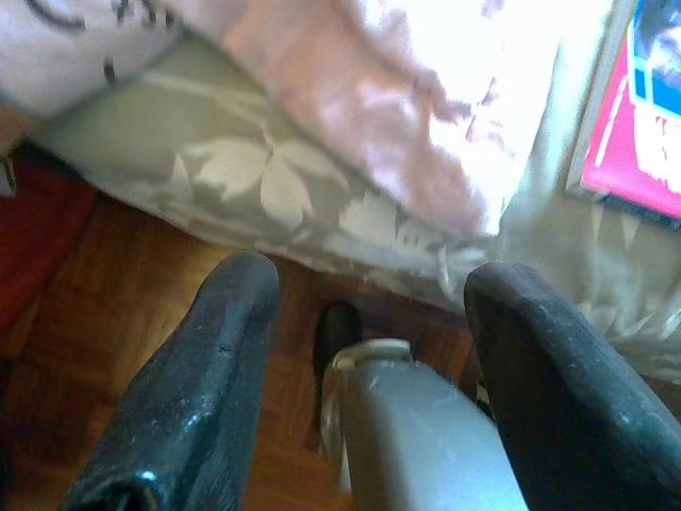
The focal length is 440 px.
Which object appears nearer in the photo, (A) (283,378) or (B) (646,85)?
(B) (646,85)

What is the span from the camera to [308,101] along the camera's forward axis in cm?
20.2

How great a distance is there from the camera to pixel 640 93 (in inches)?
8.63

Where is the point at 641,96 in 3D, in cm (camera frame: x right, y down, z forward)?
(15.1, -8.3, 21.9)

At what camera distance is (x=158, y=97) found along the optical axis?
0.701 feet

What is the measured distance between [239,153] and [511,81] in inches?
5.51

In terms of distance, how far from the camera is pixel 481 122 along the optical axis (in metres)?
0.200

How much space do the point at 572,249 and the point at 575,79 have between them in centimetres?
9.1

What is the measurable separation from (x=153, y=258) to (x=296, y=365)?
259mm

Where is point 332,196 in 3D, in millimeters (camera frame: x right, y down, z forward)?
(-8, -33, 236)

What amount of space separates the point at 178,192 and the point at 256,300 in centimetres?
20.0

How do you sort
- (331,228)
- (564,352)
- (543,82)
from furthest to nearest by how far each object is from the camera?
(331,228)
(543,82)
(564,352)

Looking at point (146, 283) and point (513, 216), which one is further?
point (146, 283)

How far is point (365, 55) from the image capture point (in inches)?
7.25

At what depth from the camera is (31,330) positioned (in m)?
0.606

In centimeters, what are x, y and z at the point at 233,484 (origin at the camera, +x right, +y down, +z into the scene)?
(-1.7, 3.4, 6.4)

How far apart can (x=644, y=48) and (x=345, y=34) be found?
0.159m

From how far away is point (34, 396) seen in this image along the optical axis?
0.606 metres

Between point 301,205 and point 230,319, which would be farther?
point 301,205

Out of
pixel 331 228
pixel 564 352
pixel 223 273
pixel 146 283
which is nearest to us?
pixel 564 352

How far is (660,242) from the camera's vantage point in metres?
0.237

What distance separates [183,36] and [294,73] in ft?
0.179

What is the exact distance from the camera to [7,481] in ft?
1.943
